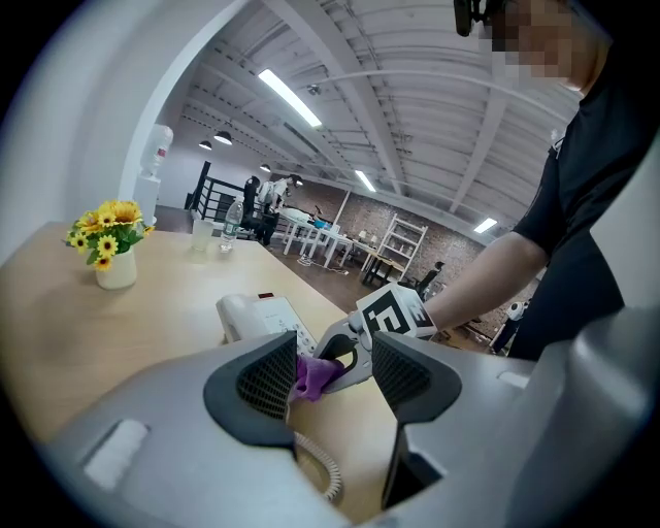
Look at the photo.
Input: Depth of pixel (347, 205) from the viewer?
Output: In this image, the depth of pixel (347, 205) is roughly 5.31 metres.
Input: distance camera pixel (329, 344)
Output: The camera's distance to pixel (329, 344) comes out to 0.24 metres.
Input: How much larger is the depth of pixel (442, 161) than that of pixel (209, 308)?
Output: The offset in depth of pixel (442, 161) relative to pixel (209, 308) is 2.05 metres.
